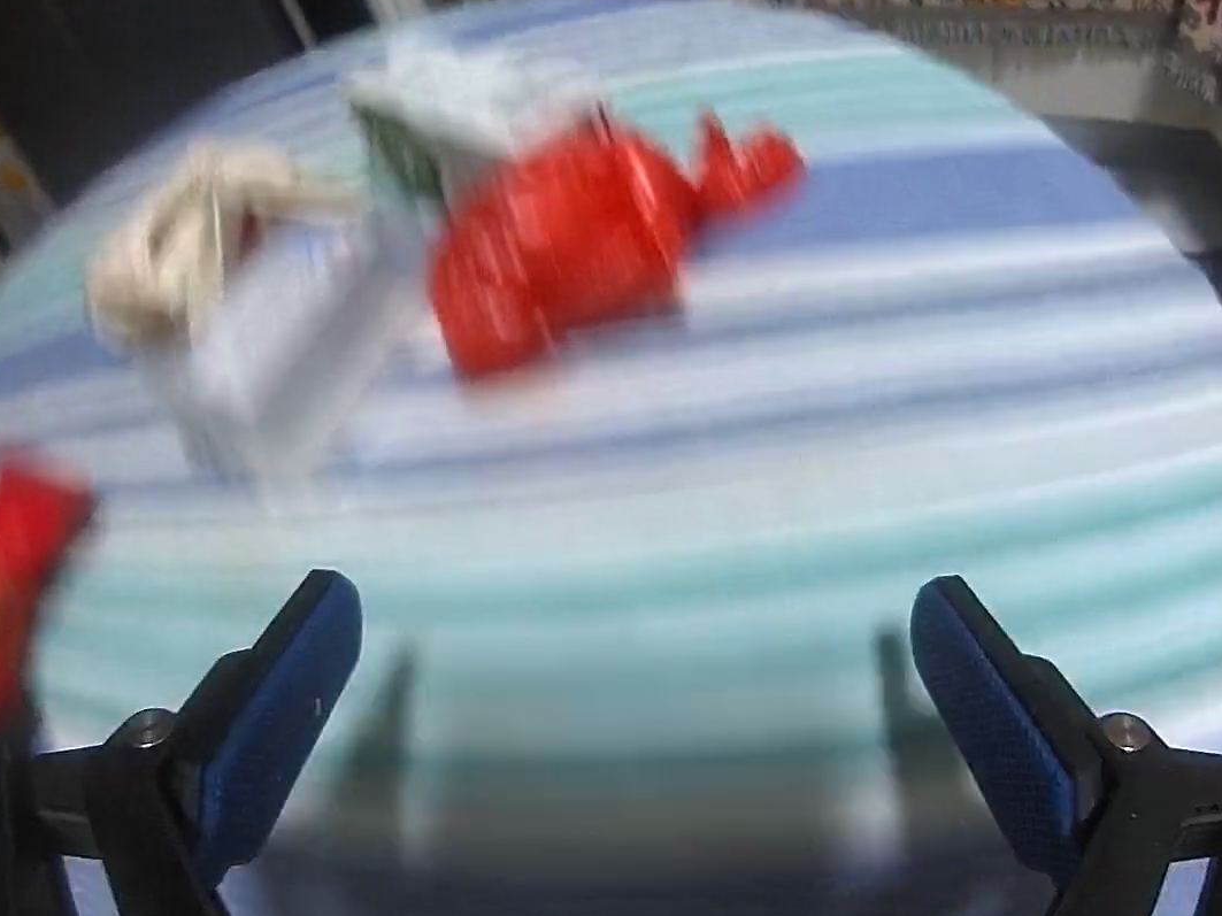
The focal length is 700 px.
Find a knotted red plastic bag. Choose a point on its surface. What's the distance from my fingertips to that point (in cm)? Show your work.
Where the fingertips would meet: at (638, 573), depth ≈ 12.9 cm
Knotted red plastic bag: at (575, 232), depth ≈ 16.6 cm
Ahead = object depth − fingertip depth = 16.6 − 12.9 = 3.7 cm
Right of the fingertips ≈ -1.5 cm
Down from the fingertips ≈ -7.2 cm
Straight-line distance = √(ahead² + right² + down²) = √(3.7² + (-1.5)² + (-7.2)²) = 8.2 cm
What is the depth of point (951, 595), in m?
0.10
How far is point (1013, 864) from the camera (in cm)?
8.7
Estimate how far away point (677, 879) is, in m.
0.10
